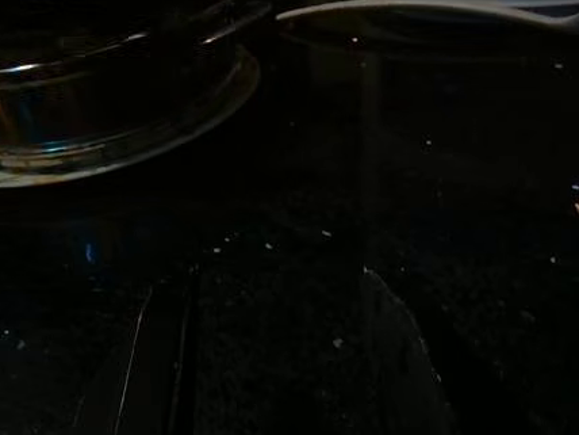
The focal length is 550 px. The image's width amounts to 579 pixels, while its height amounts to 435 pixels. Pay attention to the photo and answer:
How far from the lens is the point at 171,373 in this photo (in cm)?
7.2

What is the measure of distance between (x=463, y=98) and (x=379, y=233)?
11.6 cm

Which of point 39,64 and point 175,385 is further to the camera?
point 39,64

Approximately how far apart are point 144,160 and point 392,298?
0.151m

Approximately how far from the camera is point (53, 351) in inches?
5.47

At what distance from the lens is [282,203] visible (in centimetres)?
19.1

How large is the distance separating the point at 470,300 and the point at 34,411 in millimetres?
112

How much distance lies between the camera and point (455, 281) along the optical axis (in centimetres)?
15.5

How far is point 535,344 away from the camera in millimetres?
137

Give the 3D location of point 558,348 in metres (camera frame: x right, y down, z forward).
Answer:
(0.063, 0.031, 0.135)

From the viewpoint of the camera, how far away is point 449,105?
0.252 m

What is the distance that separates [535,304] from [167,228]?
11.3cm

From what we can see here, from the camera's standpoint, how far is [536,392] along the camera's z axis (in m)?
0.125

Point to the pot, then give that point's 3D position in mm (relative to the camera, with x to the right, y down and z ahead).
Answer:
(76,73), at (-85, -57, 208)

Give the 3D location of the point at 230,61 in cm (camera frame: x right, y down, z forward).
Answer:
(-2.5, -6.7, 23.0)

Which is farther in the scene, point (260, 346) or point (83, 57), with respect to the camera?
point (83, 57)

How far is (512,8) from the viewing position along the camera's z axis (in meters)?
0.339
